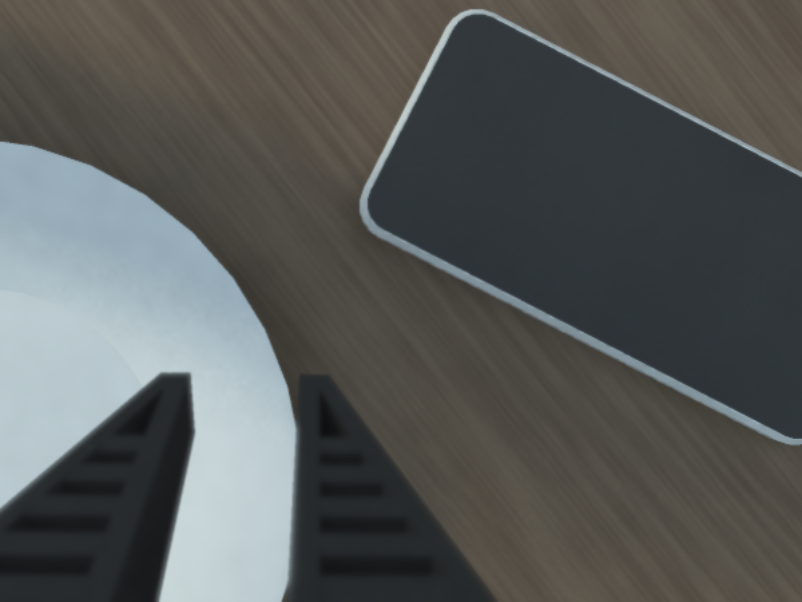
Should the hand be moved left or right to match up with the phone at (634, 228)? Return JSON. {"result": "right"}
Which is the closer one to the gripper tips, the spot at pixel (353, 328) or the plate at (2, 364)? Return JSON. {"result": "spot at pixel (353, 328)"}
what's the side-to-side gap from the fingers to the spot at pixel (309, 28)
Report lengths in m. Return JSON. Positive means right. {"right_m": 0.009}
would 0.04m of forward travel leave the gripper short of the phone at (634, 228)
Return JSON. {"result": true}
